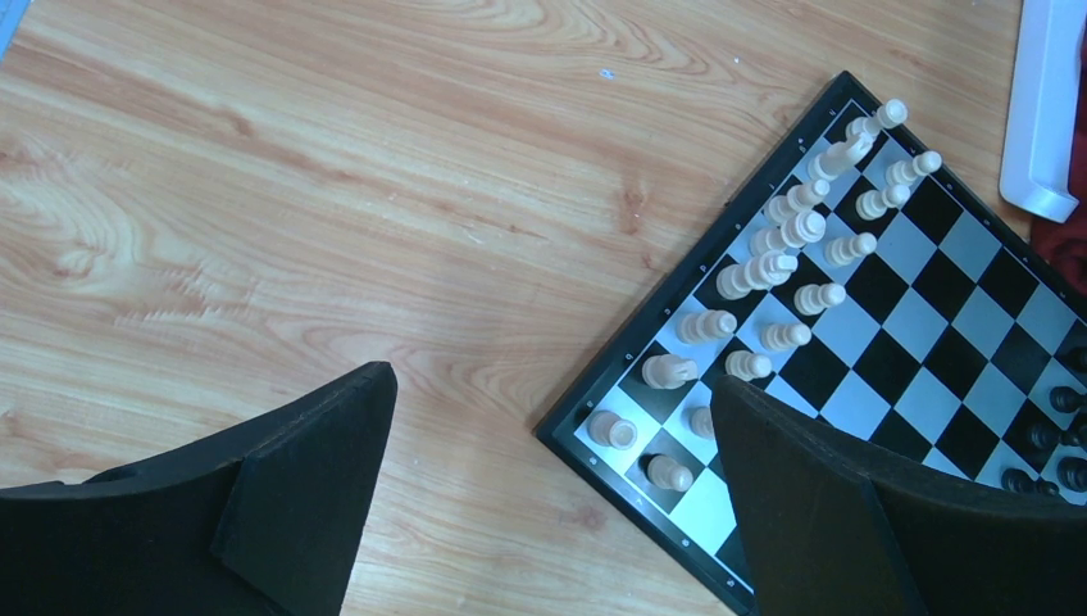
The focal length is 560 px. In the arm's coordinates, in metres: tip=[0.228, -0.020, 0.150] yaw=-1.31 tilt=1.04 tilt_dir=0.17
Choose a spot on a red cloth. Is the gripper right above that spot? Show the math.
Red cloth: pixel (1058, 240)
Where the gripper would land: (510, 391)
Error right in the image ≈ 0.327 m
Error up in the image ≈ 0.096 m
Image right, in the arm's axes = (cos(yaw), sin(yaw)) = (cos(-1.31), sin(-1.31)) = (0.258, -0.966)
Image up, in the arm's axes = (-sin(yaw), cos(yaw)) = (0.966, 0.258)
Move = error right × image right + error up × image up = 0.327 × (0.258, -0.966) + 0.096 × (0.966, 0.258) = (0.177, -0.291) m
New position = tip + move = (0.228, -0.020) + (0.177, -0.291) = (0.405, -0.311) m
Distance to move = √(0.177² + (-0.291)²) = 0.341 m
Lined up (within 0.02 m)? 0.341 ≥ 0.02, so no
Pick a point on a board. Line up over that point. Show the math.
Board: pixel (933, 359)
Where the gripper would land: (510, 391)
Error right in the image ≈ 0.238 m
Error up in the image ≈ 0.021 m
Image right, in the arm's axes = (cos(yaw), sin(yaw)) = (cos(-1.31), sin(-1.31)) = (0.258, -0.966)
Image up, in the arm's axes = (-sin(yaw), cos(yaw)) = (0.966, 0.258)
Move = error right × image right + error up × image up = 0.238 × (0.258, -0.966) + 0.021 × (0.966, 0.258) = (0.082, -0.224) m
New position = tip + move = (0.228, -0.020) + (0.082, -0.224) = (0.310, -0.244) m
Distance to move = √(0.082² + (-0.224)²) = 0.239 m
Lined up already (within 0.02 m)? 0.239 ≥ 0.02, so no
